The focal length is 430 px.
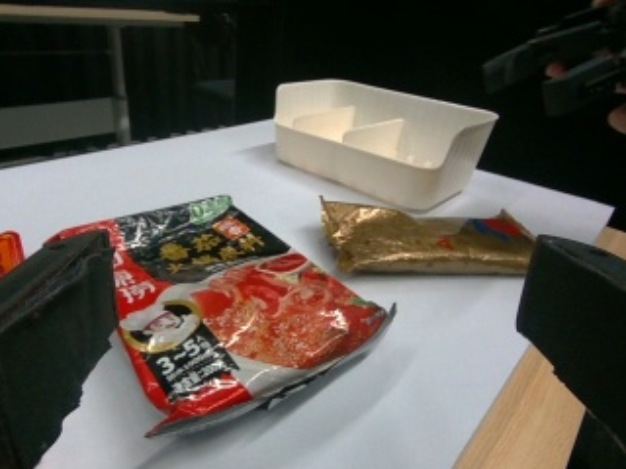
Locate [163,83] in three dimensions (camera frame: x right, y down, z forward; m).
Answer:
(-0.880, -0.890, 2.422)

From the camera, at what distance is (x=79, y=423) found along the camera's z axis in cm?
19.4

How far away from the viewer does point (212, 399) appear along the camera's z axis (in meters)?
0.17

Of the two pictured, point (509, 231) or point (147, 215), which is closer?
point (147, 215)

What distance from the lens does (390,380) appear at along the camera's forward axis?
0.25 m

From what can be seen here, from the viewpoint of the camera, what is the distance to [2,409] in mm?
52

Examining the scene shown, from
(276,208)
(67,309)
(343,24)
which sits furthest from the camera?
(343,24)

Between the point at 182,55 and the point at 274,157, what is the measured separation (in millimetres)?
2227

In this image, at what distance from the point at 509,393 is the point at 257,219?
246mm

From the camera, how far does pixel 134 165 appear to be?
48.8cm

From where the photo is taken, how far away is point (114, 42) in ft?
5.37

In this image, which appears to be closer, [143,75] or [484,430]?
[484,430]

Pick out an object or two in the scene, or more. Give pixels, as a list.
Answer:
- white tray (392, 147)

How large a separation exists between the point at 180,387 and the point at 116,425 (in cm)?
5.0

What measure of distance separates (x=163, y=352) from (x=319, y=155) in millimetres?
341

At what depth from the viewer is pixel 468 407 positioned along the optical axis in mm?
237

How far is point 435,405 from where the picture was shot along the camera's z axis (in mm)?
235

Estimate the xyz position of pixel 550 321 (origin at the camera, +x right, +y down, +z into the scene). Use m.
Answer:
(0.046, 0.017, 0.086)
